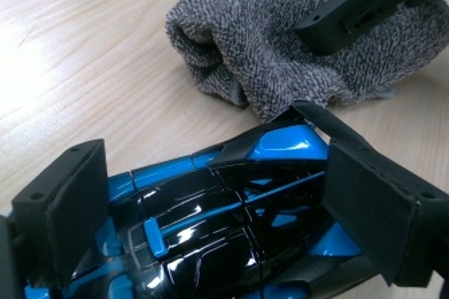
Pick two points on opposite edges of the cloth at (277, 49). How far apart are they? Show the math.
Physical size ≈ 14.4 cm
Opposite edges: (177, 49), (441, 49)
Size in the image = 441 - 177 = 264 px
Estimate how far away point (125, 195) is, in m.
0.09
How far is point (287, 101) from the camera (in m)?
0.14
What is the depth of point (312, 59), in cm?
16.0
